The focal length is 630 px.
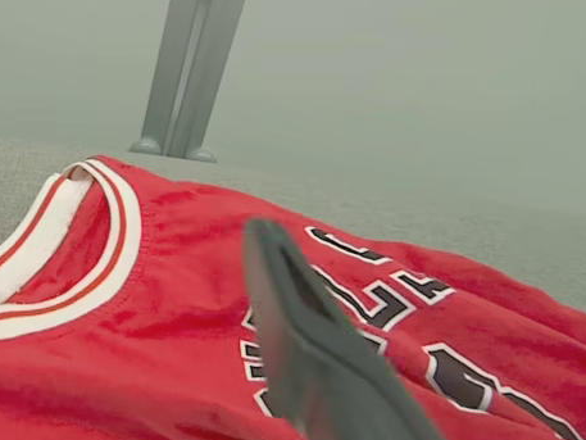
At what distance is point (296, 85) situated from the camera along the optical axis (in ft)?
2.50

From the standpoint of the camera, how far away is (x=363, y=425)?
0.248 ft

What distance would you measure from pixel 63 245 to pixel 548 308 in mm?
234

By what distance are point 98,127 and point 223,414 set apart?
0.57 meters

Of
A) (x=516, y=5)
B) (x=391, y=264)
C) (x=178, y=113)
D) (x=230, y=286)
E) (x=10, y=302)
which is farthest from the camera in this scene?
(x=516, y=5)

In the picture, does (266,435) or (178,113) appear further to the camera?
(178,113)

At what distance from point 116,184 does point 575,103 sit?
0.74m

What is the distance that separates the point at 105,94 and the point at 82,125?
47mm

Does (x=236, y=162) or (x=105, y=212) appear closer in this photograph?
(x=105, y=212)

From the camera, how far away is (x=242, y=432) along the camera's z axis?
20.9 centimetres

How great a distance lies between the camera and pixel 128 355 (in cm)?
24.5

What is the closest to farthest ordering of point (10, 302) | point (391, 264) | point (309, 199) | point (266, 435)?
1. point (266, 435)
2. point (10, 302)
3. point (391, 264)
4. point (309, 199)

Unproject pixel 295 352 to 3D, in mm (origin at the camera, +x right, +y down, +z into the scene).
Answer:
(0, 17, 84)

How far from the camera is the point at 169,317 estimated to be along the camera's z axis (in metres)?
0.27

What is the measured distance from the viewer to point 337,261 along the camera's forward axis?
30.4 cm

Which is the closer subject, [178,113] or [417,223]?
[417,223]

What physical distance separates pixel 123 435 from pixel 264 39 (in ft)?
1.91

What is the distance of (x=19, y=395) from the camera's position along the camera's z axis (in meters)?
0.20

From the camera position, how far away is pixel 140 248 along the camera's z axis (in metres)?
0.29

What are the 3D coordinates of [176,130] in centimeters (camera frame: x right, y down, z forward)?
(-13.7, -10.8, 74.8)

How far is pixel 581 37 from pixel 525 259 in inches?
19.30

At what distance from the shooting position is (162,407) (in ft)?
0.68

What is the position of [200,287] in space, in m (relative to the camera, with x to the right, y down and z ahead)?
(-0.041, 0.031, 0.283)
